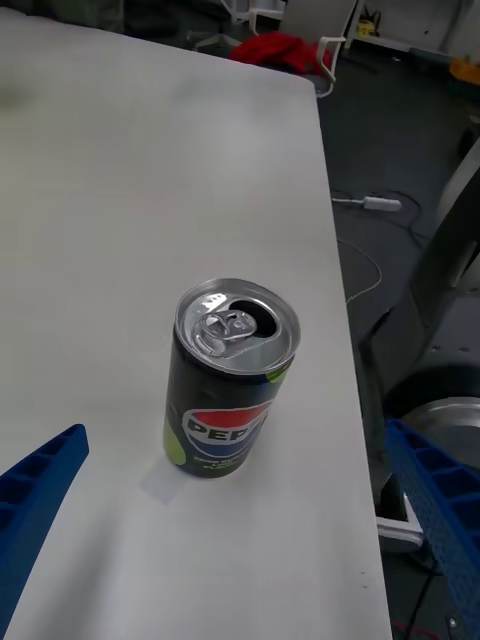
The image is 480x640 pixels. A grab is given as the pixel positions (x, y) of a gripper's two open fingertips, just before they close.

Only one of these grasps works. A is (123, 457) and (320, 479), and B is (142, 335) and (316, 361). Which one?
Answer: B

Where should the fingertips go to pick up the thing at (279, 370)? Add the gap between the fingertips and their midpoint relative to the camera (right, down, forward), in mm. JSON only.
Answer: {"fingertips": [[151, 345], [307, 385]], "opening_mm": 74, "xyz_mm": [-4, 20, 181]}

